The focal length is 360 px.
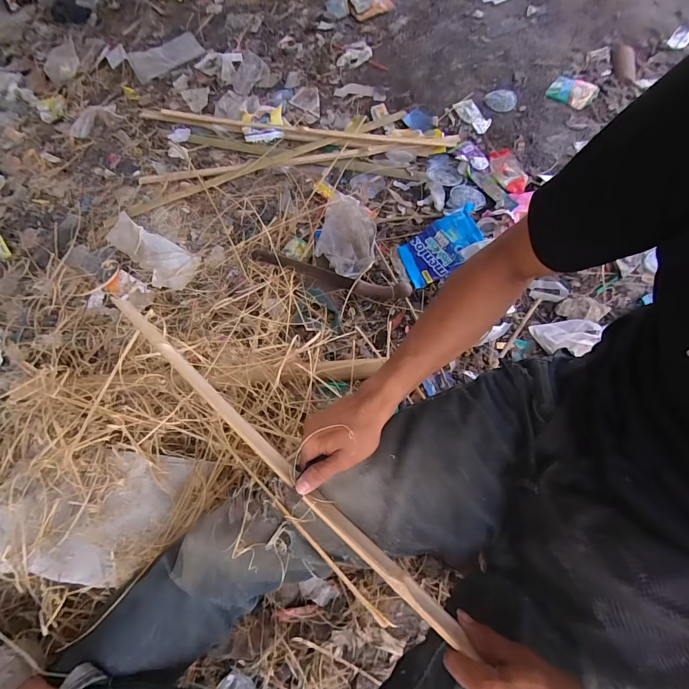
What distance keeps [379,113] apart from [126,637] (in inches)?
49.91

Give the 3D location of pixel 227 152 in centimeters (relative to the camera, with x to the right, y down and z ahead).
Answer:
(-33.9, -55.8, 104.9)

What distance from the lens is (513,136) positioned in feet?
3.274

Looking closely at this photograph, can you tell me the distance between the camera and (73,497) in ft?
1.859

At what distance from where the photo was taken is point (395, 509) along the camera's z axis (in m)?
0.411

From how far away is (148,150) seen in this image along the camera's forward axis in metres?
1.051

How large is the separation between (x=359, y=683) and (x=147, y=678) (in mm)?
305

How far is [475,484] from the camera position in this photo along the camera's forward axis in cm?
40.9

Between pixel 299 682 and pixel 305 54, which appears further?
pixel 305 54

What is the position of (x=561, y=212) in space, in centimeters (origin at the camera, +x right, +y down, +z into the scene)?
(20.5, -12.5, 34.2)

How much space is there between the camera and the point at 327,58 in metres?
1.148

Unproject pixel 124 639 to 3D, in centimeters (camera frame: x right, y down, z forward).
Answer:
(-28.7, 38.5, 47.2)

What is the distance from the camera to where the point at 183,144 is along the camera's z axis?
1066 millimetres

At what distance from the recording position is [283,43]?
1.184 meters

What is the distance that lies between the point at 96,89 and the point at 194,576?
1496 millimetres

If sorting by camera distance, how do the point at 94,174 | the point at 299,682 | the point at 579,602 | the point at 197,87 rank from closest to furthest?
the point at 579,602 → the point at 299,682 → the point at 94,174 → the point at 197,87

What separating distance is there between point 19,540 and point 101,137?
1099 mm

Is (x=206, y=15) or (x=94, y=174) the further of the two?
(x=206, y=15)

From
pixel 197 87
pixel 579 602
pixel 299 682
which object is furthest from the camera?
pixel 197 87

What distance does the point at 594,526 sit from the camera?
332mm

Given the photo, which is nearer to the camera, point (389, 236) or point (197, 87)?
point (389, 236)

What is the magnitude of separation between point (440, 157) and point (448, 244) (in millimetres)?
301

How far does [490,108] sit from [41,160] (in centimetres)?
133.3
